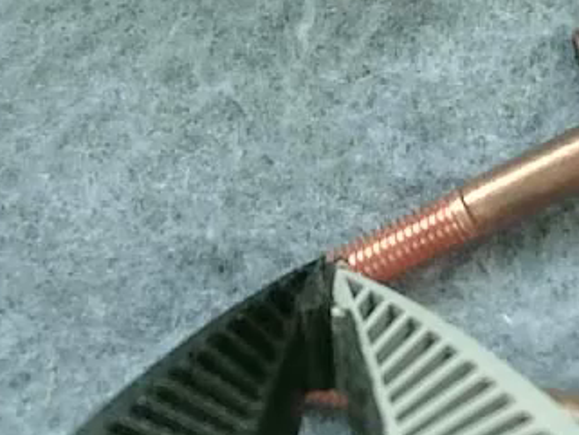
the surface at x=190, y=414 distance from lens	0.099 m.
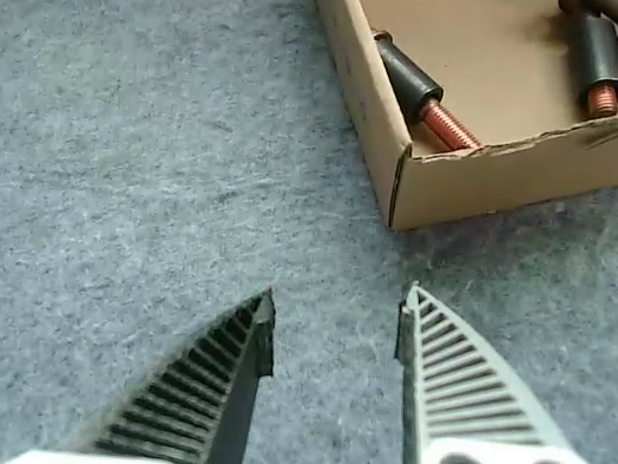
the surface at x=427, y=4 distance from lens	0.251 m.
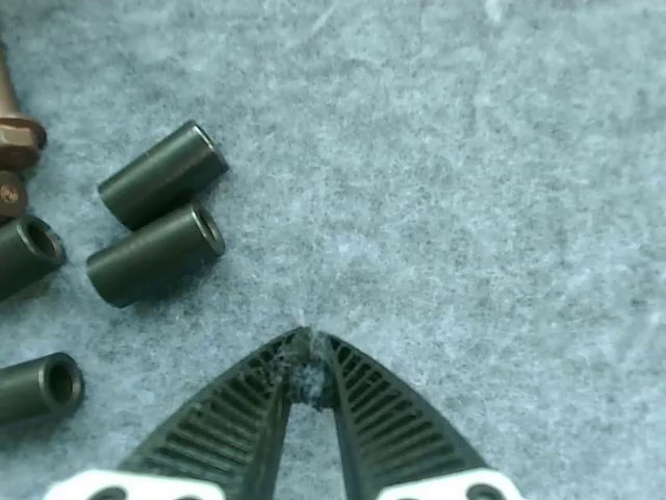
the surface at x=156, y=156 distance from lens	0.133 m.
